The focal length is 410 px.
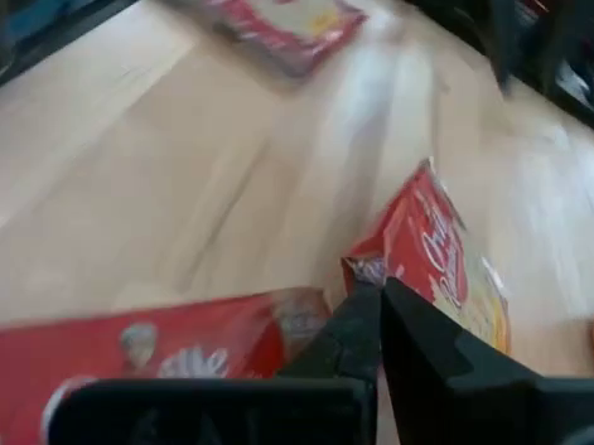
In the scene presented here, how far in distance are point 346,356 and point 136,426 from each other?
0.112 feet

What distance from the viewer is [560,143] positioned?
0.435 metres

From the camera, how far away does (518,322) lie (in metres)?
0.237

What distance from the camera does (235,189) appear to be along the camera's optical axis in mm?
208

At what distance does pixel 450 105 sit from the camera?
36.7 cm

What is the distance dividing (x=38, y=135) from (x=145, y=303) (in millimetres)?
88

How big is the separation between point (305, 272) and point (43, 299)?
0.337ft

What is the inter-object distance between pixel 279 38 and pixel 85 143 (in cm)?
15.2

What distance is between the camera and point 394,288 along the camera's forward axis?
0.314 ft

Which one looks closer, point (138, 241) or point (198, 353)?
point (198, 353)

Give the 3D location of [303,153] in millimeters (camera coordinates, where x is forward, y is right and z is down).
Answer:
(245, 4, -41)

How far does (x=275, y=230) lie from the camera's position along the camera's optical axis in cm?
20.4

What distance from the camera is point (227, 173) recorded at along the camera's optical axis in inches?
8.35

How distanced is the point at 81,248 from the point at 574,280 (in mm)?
317

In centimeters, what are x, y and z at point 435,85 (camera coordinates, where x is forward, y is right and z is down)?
(37.9, 13.2, -13.1)

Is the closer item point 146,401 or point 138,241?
point 146,401

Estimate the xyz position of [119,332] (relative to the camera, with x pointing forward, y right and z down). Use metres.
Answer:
(0.148, -0.061, 0.038)

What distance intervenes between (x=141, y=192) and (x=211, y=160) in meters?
0.040

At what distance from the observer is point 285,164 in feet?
0.765

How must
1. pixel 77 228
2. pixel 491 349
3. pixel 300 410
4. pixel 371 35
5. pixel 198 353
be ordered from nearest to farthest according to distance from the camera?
pixel 300 410, pixel 491 349, pixel 198 353, pixel 77 228, pixel 371 35

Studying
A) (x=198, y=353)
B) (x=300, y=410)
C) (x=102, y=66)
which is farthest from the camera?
(x=102, y=66)

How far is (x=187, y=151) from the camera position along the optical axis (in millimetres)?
210

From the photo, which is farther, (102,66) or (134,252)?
(102,66)
